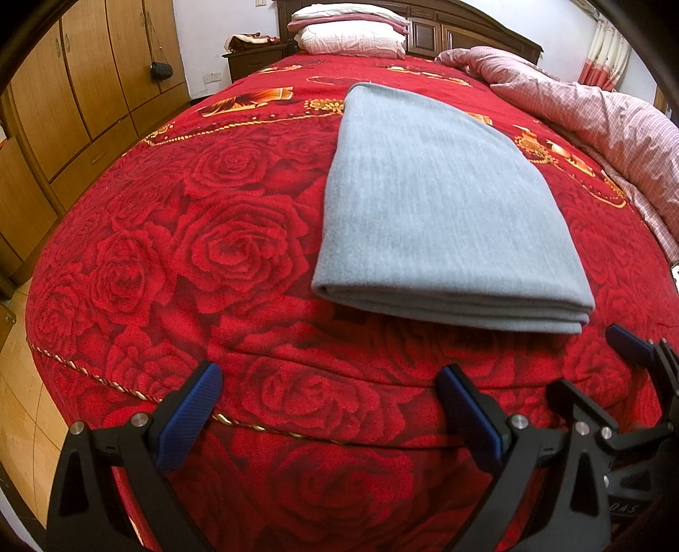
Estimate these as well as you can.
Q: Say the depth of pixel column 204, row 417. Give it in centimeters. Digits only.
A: 8.4
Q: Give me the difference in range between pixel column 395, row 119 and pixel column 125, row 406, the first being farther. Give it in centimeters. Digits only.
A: 4.8
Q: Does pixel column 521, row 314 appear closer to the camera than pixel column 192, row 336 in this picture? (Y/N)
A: Y.
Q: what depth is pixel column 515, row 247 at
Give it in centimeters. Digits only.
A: 9.5
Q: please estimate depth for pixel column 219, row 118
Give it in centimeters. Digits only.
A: 26.9
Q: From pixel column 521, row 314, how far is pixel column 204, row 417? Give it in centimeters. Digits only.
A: 13.8
